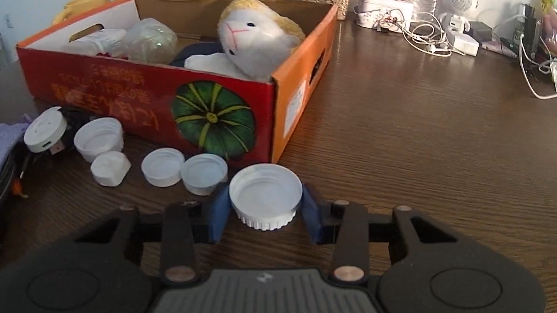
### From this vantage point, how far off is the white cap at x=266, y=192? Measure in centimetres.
14.2

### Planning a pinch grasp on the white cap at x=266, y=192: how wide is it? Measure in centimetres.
3.5

